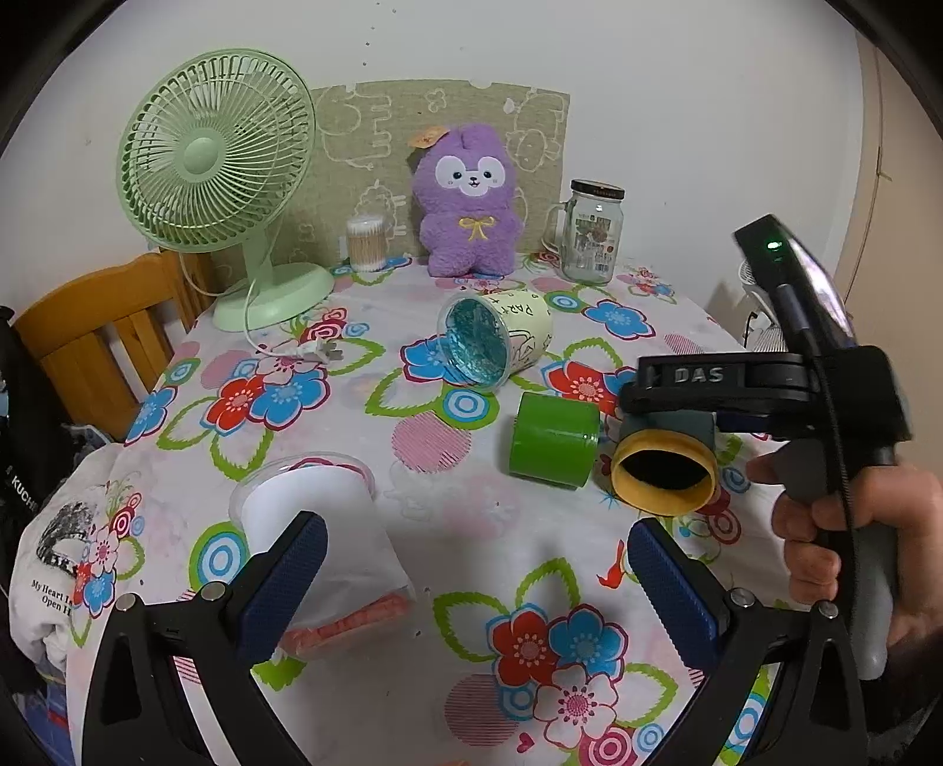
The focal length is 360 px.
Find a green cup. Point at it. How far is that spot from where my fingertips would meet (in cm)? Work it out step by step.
Where the fingertips would meet: at (473, 505), depth ~ 13.1 cm
Green cup: at (554, 437), depth ~ 19.4 cm
Forward = object depth - fingertip depth = 19.4 - 13.1 = 6.3 cm
Right of the fingertips ~ 4.4 cm
Down from the fingertips ~ -2.0 cm
Straight-line distance = sqrt(forward**2 + right**2 + down**2) = sqrt(6.3**2 + 4.4**2 + (-2.0)**2) = 7.9 cm
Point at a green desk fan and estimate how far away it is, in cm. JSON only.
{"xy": [234, 187], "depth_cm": 23.2}
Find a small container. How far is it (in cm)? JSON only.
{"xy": [587, 248], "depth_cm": 43.1}
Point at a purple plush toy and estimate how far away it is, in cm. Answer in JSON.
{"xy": [463, 184], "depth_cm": 39.4}
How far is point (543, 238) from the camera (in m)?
0.552
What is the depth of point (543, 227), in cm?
53.9
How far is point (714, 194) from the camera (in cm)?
52.8
